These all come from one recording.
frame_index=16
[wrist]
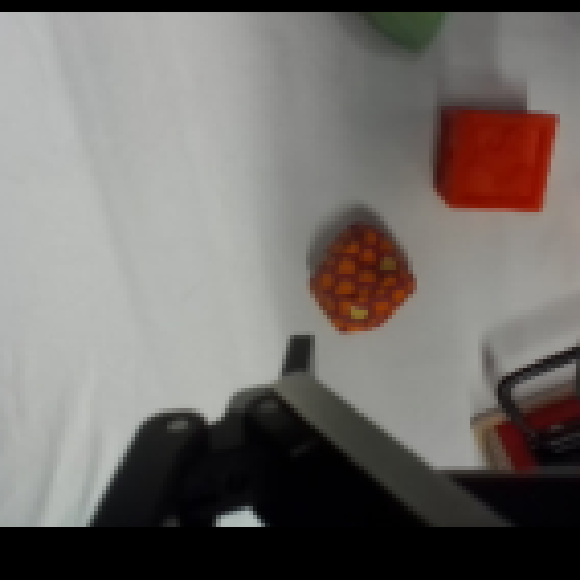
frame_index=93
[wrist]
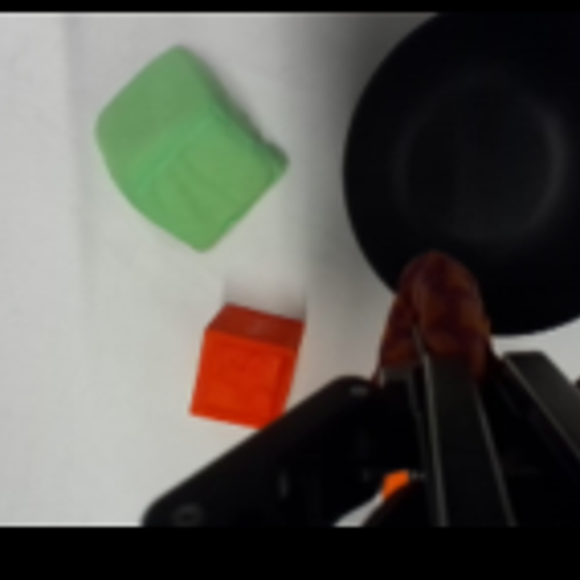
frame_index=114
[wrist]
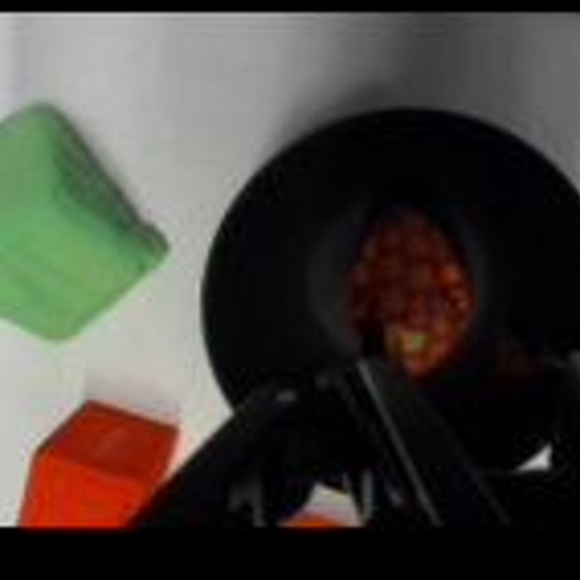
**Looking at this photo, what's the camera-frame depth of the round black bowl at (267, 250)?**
About 0.238 m.

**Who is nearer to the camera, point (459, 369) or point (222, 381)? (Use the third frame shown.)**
Point (222, 381).

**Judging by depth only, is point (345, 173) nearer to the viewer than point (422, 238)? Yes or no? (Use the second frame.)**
Yes.

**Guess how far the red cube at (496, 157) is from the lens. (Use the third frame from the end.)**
About 0.270 m.

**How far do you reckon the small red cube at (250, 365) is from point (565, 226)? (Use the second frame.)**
About 0.213 m.

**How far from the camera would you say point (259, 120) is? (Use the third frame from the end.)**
About 0.326 m.

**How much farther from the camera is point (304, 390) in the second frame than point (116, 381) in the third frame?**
0.058 m.

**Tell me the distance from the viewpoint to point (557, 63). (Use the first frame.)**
About 0.290 m.

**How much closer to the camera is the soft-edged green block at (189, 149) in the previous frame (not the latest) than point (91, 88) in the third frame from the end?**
0.048 m.

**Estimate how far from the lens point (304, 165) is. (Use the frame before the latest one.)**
About 0.316 m.

